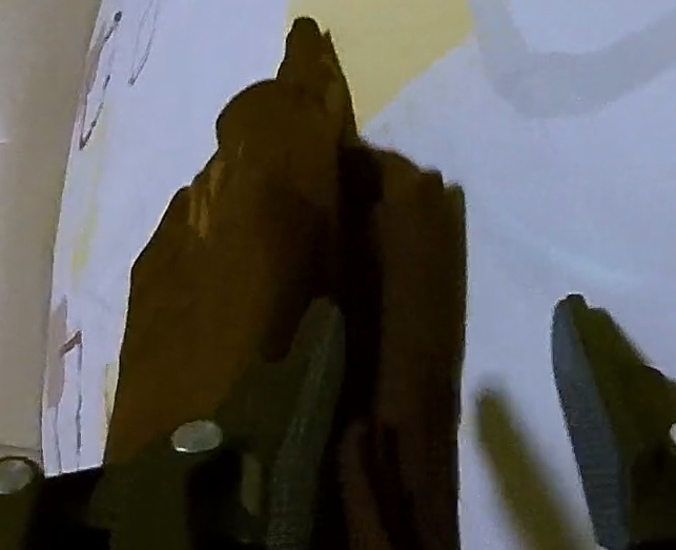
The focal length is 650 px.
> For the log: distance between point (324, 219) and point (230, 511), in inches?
Approx. 4.1 in.
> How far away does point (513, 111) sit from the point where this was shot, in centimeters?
Approx. 13.8 cm.
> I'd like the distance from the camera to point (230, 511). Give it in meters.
Approx. 0.078 m.
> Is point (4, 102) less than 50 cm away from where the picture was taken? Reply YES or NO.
NO.
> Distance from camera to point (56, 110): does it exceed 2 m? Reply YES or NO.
NO.
